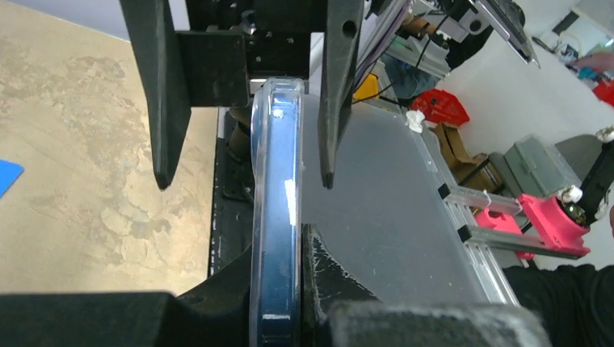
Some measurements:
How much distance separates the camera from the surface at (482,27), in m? About 0.749m
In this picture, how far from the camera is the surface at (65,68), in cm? About 54.3cm
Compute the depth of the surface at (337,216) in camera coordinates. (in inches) About 23.8in
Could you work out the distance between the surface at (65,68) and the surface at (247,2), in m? About 0.485m
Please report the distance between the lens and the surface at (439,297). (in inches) About 23.2in
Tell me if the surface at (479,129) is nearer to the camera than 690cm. Yep
